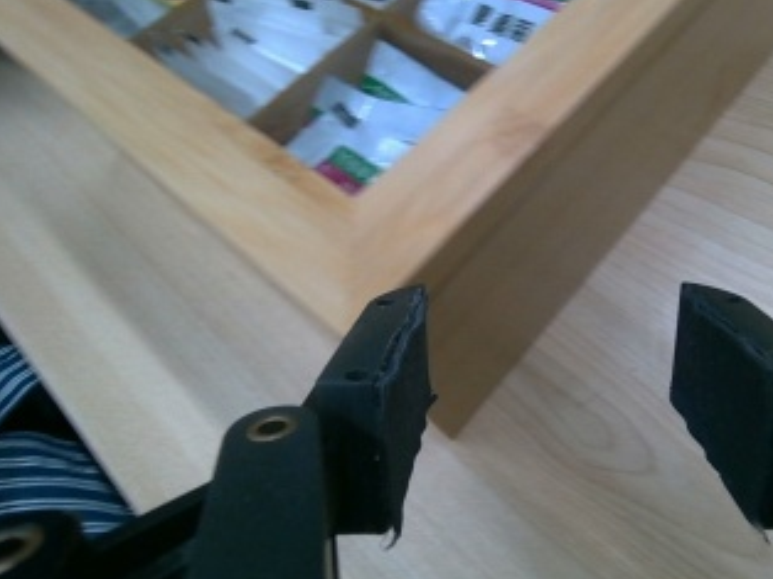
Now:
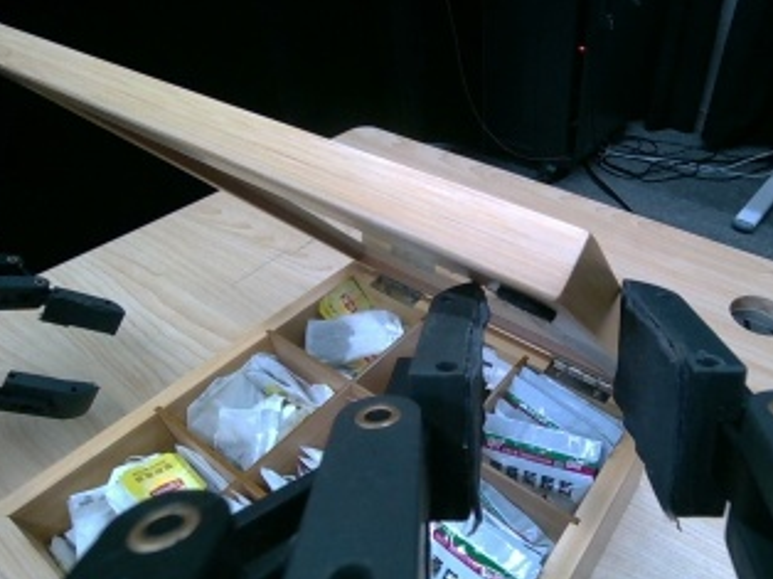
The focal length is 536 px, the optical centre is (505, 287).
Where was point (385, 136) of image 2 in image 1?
out of view
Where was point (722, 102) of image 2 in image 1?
out of view
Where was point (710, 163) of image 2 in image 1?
out of view
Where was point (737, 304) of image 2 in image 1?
out of view
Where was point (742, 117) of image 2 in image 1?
out of view
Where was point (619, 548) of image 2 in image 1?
[753, 99]
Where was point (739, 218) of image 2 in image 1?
out of view
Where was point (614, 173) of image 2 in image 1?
out of view
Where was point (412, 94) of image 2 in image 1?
out of view
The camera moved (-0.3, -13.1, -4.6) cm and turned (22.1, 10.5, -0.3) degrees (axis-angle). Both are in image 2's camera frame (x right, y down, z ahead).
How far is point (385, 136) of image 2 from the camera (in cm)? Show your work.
Match in image 1: out of view, so can't triangulate
Depth ≈ 68.7 cm
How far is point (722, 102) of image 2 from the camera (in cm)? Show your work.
Match in image 1: out of view, so can't triangulate
Depth ≈ 202.7 cm
